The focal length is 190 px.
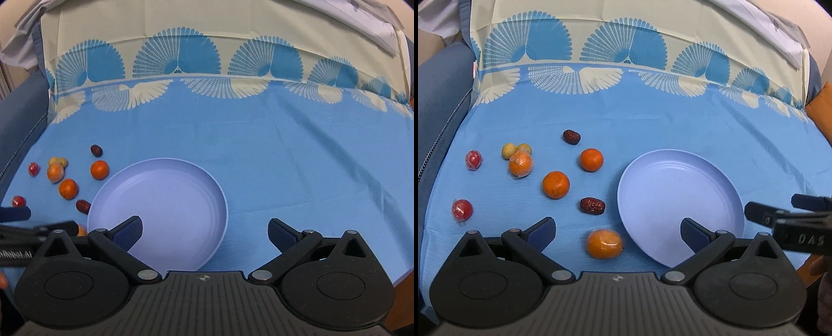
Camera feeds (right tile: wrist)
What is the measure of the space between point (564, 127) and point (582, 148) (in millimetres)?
69

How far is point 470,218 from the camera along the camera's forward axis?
23.8 centimetres

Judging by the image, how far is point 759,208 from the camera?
0.21 metres

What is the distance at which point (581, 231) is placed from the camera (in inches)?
10.56

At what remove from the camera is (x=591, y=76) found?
1.615 feet

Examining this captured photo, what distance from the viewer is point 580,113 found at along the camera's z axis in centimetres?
41.3

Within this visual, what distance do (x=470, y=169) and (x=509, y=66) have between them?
12.91 inches

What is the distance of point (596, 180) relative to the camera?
32.7cm

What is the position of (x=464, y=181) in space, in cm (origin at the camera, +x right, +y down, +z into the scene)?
(-28.7, 1.4, 26.8)

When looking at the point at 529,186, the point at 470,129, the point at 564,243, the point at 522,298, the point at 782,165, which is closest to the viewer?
the point at 522,298

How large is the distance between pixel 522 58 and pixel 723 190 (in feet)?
1.96

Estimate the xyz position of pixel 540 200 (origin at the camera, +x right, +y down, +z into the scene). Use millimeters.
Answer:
(-125, 43, 285)

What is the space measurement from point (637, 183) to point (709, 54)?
1.918 feet

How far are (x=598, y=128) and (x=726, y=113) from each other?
410 mm

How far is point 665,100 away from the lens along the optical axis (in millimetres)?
492

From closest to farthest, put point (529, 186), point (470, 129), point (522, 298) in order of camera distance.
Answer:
point (522, 298)
point (529, 186)
point (470, 129)

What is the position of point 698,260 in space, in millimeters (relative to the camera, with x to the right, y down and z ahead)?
(32, 35, 67)

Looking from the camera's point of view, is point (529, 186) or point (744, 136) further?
point (744, 136)

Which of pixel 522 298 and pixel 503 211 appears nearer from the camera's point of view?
pixel 522 298

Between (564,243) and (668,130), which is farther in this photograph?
(668,130)

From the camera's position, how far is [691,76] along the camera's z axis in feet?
1.96

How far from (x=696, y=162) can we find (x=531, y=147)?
0.32 meters

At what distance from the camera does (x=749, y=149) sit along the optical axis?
0.44 meters
